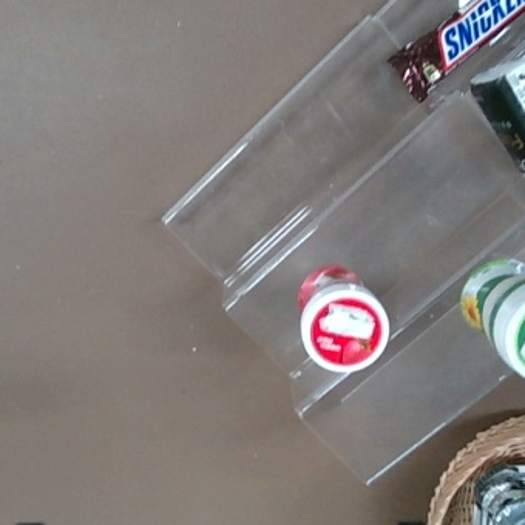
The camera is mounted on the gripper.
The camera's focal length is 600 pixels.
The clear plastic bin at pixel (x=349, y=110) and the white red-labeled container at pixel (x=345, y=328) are 8.7 in apart.
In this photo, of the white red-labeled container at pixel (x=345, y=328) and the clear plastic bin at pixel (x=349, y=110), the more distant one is the clear plastic bin.
